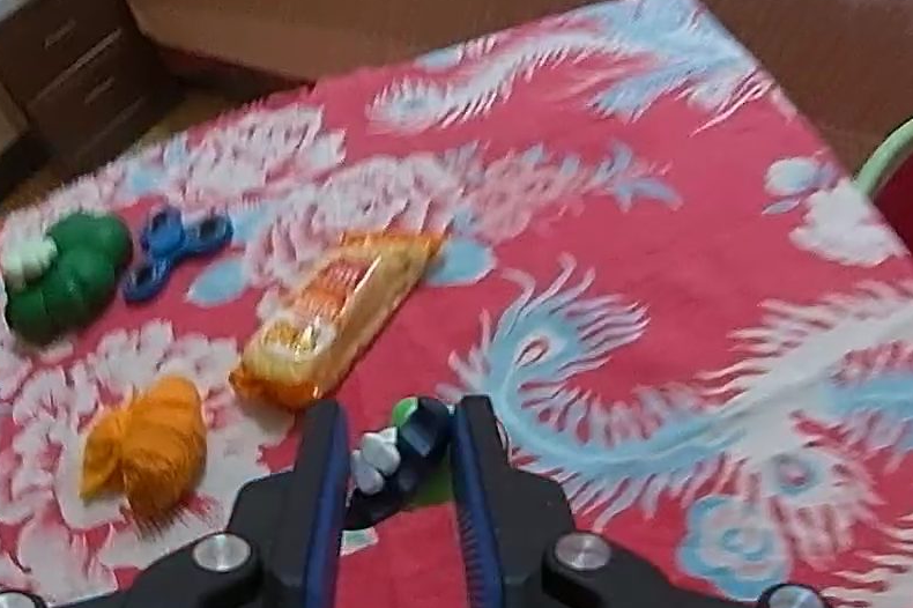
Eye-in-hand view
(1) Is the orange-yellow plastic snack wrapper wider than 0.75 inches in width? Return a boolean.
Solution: True
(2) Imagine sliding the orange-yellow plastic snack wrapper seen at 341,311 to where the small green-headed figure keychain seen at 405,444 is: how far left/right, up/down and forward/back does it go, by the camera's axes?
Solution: Right by 0.9 inches, then down by 0.3 inches, then back by 6.4 inches
